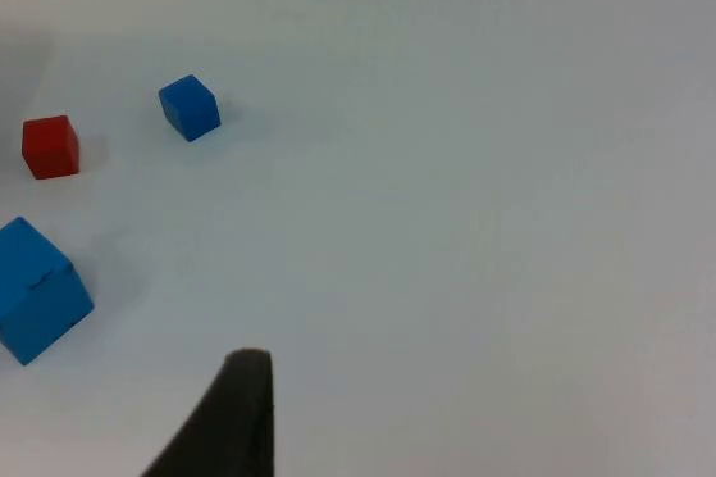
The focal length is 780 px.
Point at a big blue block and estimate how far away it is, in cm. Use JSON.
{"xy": [17, 281], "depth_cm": 41.3}
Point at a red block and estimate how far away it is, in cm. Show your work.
Position in the image: (48, 137)
Opposite edges: (45, 119), (54, 176)
Span in the image = √((54 − 45)² + (176 − 119)²) = 58 px
True span ≈ 3.8 cm
Depth = focal length × true span / span in the image = 780 × 3.8 / 58 = 51.1 cm
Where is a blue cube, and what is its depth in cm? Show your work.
Position in the image: (191, 108)
Opposite edges: (175, 81), (204, 132)
Span in the image = √((204 − 175)² + (132 − 81)²) = 59 px
True span ≈ 4.0 cm
Depth = focal length × true span / span in the image = 780 × 4.0 / 59 = 52.9 cm
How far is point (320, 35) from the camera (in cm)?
60.9
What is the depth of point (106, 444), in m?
0.40
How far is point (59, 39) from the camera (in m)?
0.62
